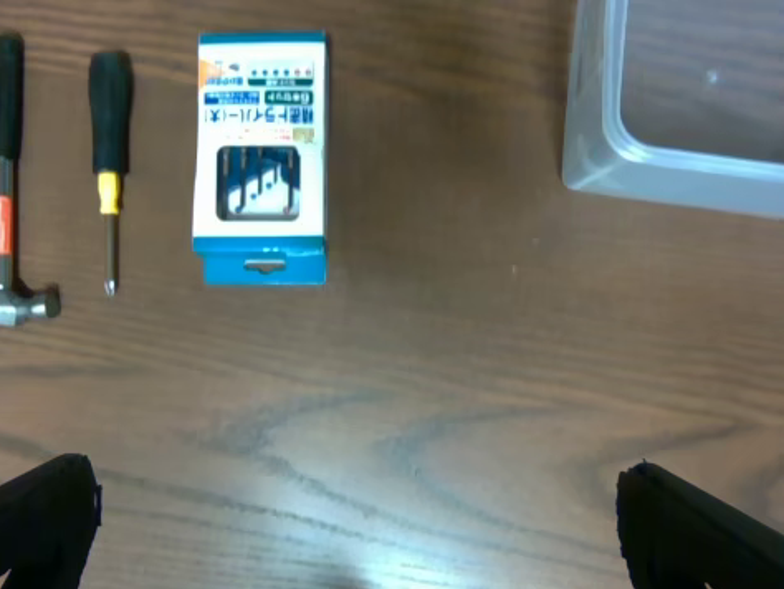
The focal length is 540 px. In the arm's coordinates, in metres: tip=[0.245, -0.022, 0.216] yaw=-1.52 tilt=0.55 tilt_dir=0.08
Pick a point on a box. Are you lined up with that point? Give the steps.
Box: at (262, 68)
Going straight down, the gripper lands at: (365, 388)
Offset right in the picture ≈ -0.062 m
Offset up in the picture ≈ 0.187 m
Picture right, in the arm's axes = (cos(yaw), sin(yaw)) = (cos(-1.52), sin(-1.52)) = (0.051, -0.999)
Picture up, in the arm's axes = (-sin(yaw), cos(yaw)) = (0.999, 0.051)
Move = offset right · picture right + offset up · picture up = -0.062 · (0.051, -0.999) + 0.187 · (0.999, 0.051) = (0.184, 0.071) m
Goal = tip + move = (0.245, -0.022) + (0.184, 0.071) = (0.429, 0.049) m
Length of the move = √(0.184² + 0.071²) = 0.197 m
Lined up (within 0.02 m)? 0.197 ≥ 0.02, so no
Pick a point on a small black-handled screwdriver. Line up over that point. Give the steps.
Small black-handled screwdriver: at (111, 80)
Going straight down, the gripper lands at: (365, 388)
Offset right in the picture ≈ -0.157 m
Offset up in the picture ≈ 0.186 m
Picture right, in the arm's axes = (cos(yaw), sin(yaw)) = (cos(-1.52), sin(-1.52)) = (0.051, -0.999)
Picture up, in the arm's axes = (-sin(yaw), cos(yaw)) = (0.999, 0.051)
Move = offset right · picture right + offset up · picture up = -0.157 · (0.051, -0.999) + 0.186 · (0.999, 0.051) = (0.178, 0.166) m
Goal = tip + move = (0.245, -0.022) + (0.178, 0.166) = (0.423, 0.144) m
Length of the move = √(0.178² + 0.166²) = 0.243 m
Lined up before moving (within 0.02 m)? 0.243 ≥ 0.02, so no
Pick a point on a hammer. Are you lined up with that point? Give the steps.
Hammer: at (9, 306)
Going straight down, the gripper lands at: (365, 388)
Offset right in the picture ≈ -0.214 m
Offset up in the picture ≈ 0.047 m
Picture right, in the arm's axes = (cos(yaw), sin(yaw)) = (cos(-1.52), sin(-1.52)) = (0.051, -0.999)
Picture up, in the arm's axes = (-sin(yaw), cos(yaw)) = (0.999, 0.051)
Move = offset right · picture right + offset up · picture up = -0.214 · (0.051, -0.999) + 0.047 · (0.999, 0.051) = (0.036, 0.216) m
Goal = tip + move = (0.245, -0.022) + (0.036, 0.216) = (0.281, 0.194) m
Length of the move = √(0.036² + 0.216²) = 0.219 m
Lined up (within 0.02 m)? 0.219 ≥ 0.02, so no
